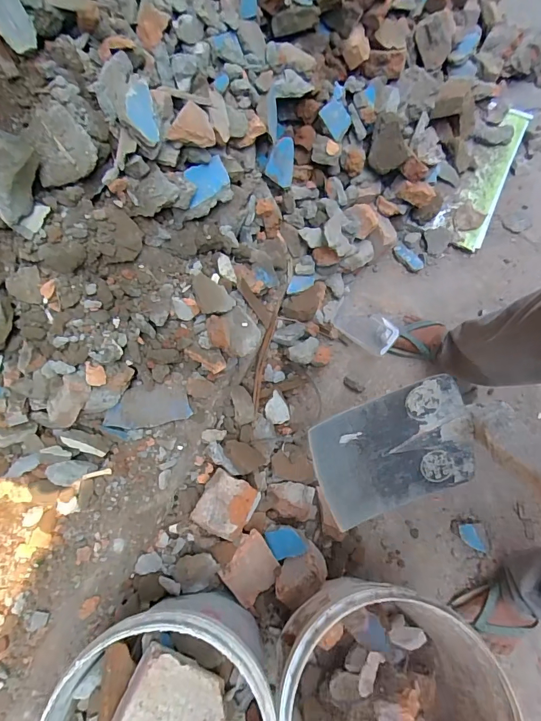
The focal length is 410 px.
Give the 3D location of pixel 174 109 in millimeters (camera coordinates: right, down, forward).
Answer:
(-177, -464, 752)

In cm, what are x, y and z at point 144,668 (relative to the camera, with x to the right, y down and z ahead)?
(-15.9, 39.1, 51.7)

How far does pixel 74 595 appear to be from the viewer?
76.0 cm

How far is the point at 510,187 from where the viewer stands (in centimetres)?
121.1

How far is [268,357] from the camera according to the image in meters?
1.019

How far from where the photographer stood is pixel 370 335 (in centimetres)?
105.2

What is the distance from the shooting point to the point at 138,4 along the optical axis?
72.7 centimetres

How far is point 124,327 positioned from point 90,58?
0.452m

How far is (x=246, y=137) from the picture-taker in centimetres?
84.8

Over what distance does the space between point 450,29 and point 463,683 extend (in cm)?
145.9

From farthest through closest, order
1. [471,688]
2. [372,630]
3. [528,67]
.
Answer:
[528,67] → [372,630] → [471,688]

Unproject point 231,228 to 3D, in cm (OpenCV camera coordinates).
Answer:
(-8.2, -28.2, 87.1)

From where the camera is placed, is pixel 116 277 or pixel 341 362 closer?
pixel 116 277

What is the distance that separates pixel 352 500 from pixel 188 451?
1.336 ft

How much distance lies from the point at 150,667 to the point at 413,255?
109.8cm

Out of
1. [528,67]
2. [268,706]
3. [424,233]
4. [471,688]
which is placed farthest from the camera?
[528,67]

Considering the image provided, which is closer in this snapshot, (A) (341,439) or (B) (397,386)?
(A) (341,439)

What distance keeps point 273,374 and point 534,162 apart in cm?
104.8

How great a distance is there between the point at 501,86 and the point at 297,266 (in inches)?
36.77

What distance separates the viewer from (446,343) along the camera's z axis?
0.962m

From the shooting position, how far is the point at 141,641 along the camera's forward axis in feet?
1.862

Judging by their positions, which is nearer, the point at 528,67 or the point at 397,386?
the point at 397,386

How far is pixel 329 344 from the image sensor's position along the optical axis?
1057 millimetres
